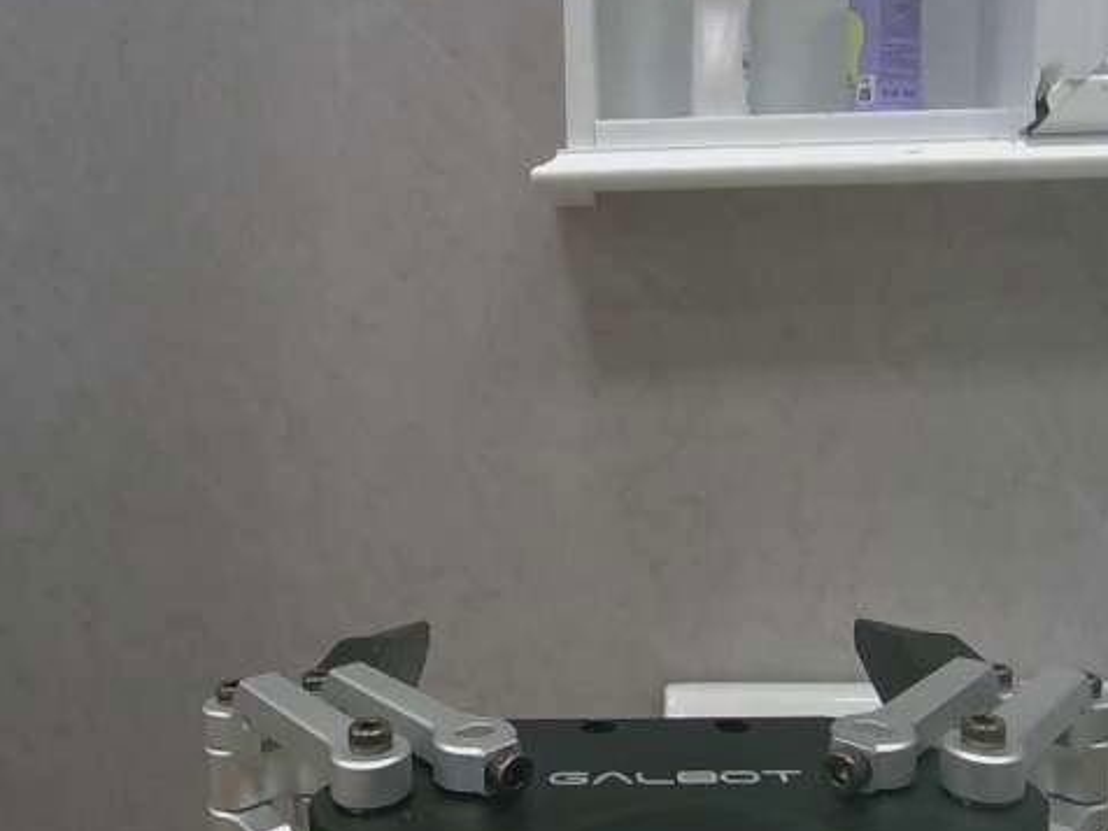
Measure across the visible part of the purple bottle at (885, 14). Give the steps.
Real span ≈ 4.4 cm
Opposite edges: (849, 15), (921, 14)
Span in pixels = sqrt((921 - 849)^2 + (15 - 14)^2) = 72 px
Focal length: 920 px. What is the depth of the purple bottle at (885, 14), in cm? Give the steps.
Distance from the camera = focal length * real span / span in pixels = 920 * 4.4 / 72 = 56.2 cm
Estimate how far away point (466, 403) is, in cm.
69.6
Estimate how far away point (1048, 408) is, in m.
0.668
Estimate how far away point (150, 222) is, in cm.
69.1
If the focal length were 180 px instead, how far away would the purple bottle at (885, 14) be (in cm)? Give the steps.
Distance from the camera = focal length * real span / span in pixels = 180 * 4.4 / 72 = 11.0 cm
